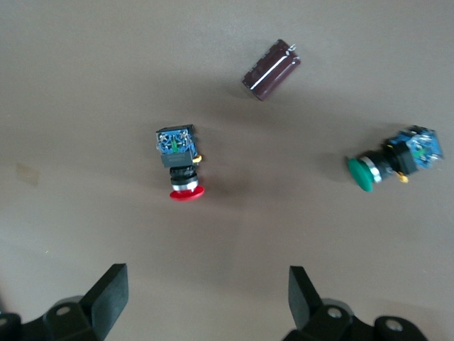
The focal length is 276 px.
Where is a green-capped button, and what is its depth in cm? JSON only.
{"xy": [394, 162], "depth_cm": 27.1}
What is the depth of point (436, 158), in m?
0.262
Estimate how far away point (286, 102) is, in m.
0.281
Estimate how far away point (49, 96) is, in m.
0.302
